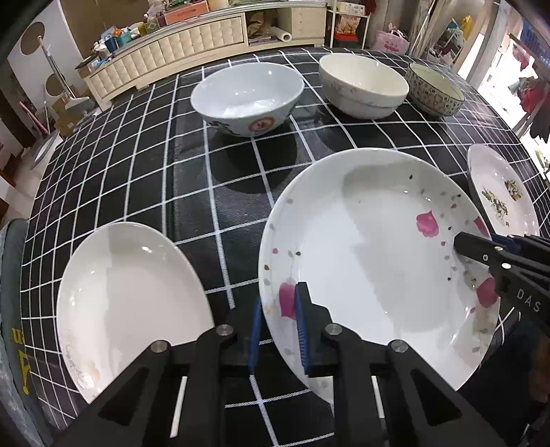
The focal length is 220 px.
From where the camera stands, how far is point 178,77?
310 millimetres

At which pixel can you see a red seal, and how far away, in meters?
(262, 124), 0.177 meters

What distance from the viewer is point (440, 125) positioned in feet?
0.772

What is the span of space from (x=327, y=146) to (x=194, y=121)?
0.553 ft

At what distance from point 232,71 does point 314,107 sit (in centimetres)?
11.1

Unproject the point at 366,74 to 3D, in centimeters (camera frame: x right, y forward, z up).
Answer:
(12.3, 22.5, 20.6)

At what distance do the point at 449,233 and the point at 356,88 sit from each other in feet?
0.531

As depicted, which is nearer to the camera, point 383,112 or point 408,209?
point 408,209

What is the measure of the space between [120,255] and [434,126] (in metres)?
0.414

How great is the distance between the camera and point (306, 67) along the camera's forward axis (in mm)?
295

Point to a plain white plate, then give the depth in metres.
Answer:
(130, 304), 0.142 metres

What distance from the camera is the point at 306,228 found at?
14.6 cm

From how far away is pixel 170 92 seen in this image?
0.286 m

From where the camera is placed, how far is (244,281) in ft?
0.521

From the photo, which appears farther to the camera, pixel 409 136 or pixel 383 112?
pixel 409 136

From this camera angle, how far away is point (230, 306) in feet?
0.495

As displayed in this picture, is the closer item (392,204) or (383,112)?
(392,204)

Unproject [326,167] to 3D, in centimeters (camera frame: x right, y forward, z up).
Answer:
(3.6, 14.6, 4.0)

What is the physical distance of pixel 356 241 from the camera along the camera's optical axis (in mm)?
151
